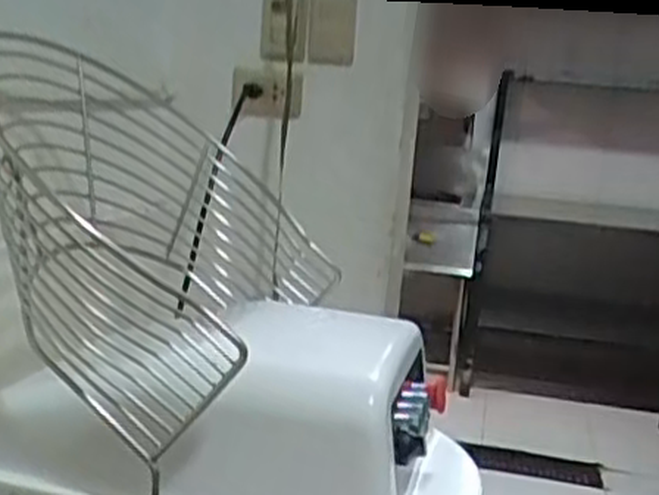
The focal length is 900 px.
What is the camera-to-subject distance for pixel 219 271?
1.129m

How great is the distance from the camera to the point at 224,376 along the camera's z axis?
2.509 feet

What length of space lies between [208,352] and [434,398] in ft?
1.142

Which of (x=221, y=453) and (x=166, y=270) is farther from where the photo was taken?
(x=166, y=270)

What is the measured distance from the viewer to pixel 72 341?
0.775m

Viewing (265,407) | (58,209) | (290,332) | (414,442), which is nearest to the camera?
(58,209)

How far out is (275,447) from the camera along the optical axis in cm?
78.5

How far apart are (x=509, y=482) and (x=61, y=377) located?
2.183 m

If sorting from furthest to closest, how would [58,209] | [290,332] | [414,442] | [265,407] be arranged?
[290,332]
[414,442]
[265,407]
[58,209]

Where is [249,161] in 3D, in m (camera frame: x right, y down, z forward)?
(-0.169, -0.182, 1.892)

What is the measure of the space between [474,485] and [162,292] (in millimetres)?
434

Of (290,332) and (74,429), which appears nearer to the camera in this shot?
(74,429)

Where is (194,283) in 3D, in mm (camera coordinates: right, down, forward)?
(-168, 45, 1115)

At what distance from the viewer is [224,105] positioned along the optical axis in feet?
5.505

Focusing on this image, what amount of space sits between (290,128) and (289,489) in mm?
1045

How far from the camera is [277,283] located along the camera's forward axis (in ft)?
3.753

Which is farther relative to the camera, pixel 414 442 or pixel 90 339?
pixel 414 442

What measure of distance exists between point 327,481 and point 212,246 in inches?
16.78

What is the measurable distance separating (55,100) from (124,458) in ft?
1.171

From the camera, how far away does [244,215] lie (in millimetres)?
1121

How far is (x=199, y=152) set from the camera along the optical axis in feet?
3.530

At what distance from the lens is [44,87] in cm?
87.8

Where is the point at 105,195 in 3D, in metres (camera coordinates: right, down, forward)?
(-0.258, -0.060, 1.026)
